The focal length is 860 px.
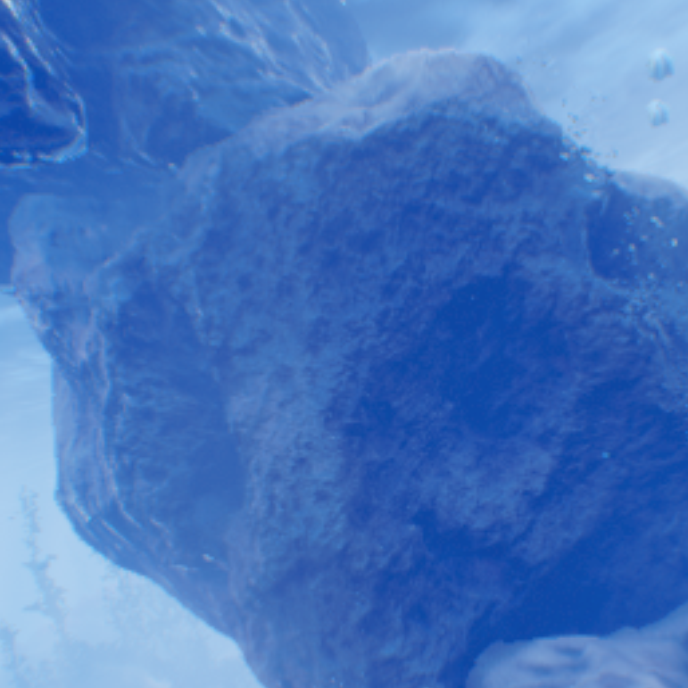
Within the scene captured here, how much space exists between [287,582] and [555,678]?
3159 millimetres

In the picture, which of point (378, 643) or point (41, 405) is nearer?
point (378, 643)

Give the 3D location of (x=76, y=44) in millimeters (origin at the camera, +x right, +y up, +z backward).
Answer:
(-2948, 3295, -10571)

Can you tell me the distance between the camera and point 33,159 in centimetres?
954

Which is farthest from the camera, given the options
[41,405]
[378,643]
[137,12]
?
[41,405]

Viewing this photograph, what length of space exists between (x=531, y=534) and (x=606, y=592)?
4.58ft

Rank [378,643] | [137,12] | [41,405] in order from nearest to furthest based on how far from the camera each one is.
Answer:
[378,643] < [137,12] < [41,405]

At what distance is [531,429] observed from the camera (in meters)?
10.0

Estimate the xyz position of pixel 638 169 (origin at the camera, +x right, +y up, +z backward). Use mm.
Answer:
(11359, 6440, -32664)

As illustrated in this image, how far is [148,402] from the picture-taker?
35.0 ft

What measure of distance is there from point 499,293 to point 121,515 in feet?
19.0

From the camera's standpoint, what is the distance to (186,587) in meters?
12.4

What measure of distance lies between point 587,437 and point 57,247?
7.13 metres

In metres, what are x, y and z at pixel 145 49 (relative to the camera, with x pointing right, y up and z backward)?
(-2.16, 3.23, -10.46)

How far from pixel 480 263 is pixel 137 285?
406 cm

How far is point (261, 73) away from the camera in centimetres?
1123

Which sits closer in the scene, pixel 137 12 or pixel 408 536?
pixel 408 536

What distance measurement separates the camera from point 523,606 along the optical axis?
968 cm

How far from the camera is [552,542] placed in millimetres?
9649

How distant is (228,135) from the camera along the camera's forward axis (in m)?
10.6

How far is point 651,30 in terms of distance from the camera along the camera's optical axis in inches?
773

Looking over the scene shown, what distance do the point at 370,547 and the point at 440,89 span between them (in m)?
5.03
